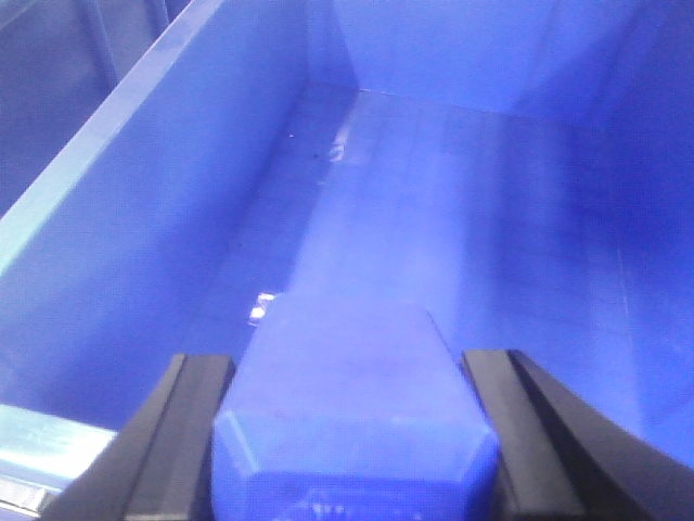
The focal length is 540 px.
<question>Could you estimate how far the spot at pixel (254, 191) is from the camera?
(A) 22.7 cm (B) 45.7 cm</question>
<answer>B</answer>
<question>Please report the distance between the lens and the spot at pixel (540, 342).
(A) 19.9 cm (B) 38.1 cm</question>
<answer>B</answer>
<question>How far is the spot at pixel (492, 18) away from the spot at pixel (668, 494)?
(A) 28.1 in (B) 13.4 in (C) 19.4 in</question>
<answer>C</answer>
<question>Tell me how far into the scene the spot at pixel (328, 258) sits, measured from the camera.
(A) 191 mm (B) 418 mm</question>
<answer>B</answer>
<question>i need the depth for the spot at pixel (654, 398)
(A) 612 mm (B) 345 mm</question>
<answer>B</answer>
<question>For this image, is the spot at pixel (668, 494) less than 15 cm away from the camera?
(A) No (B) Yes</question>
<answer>B</answer>
